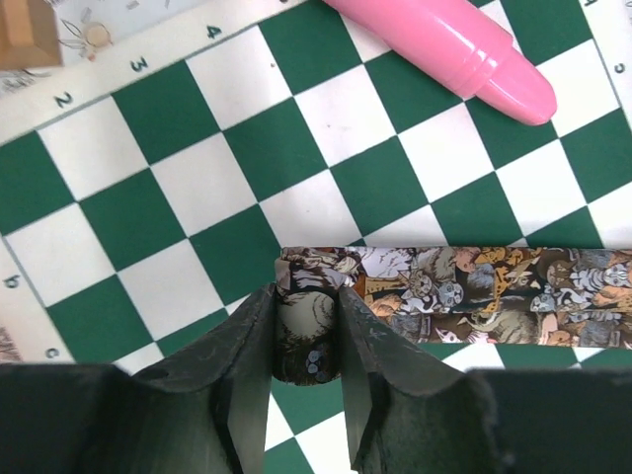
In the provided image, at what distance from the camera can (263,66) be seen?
7.75 inches

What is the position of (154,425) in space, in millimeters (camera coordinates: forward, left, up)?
(44, 17, -20)

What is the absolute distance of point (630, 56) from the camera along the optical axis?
0.702ft

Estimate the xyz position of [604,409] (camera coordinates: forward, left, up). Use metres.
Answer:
(0.032, -0.022, -0.013)

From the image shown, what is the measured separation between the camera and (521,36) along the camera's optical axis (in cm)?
20.8

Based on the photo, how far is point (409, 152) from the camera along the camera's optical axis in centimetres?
20.6

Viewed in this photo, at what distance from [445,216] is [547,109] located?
0.212 feet

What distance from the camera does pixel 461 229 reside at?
21.1 cm

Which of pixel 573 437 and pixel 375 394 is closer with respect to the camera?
pixel 573 437

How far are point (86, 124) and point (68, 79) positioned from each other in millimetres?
21

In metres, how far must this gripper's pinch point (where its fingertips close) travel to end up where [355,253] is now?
0.043

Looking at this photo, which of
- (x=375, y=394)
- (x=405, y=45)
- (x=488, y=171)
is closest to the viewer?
(x=375, y=394)

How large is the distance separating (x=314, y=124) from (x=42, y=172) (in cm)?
12.6

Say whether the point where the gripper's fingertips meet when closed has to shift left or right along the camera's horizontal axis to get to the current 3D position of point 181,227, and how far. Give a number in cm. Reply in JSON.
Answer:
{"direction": "left", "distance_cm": 5.9}

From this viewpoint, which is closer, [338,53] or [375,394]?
[375,394]

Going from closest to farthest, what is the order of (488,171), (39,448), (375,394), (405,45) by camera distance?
(39,448) < (375,394) < (405,45) < (488,171)

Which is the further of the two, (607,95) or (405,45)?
(607,95)

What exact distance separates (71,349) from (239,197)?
0.348 ft

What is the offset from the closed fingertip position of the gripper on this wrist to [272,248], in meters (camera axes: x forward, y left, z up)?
(0.053, 0.017, 0.015)

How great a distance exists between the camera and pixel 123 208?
19.5 cm

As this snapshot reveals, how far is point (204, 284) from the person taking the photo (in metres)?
0.200

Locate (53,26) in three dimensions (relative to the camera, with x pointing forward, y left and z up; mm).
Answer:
(185, 116, 93)

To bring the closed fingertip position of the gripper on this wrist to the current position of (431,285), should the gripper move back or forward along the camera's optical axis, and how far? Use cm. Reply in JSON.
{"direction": "forward", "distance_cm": 3.7}

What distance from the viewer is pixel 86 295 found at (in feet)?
0.642

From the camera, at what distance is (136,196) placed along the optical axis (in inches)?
7.68

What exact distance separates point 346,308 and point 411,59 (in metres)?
0.128

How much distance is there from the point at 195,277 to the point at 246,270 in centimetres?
2.4
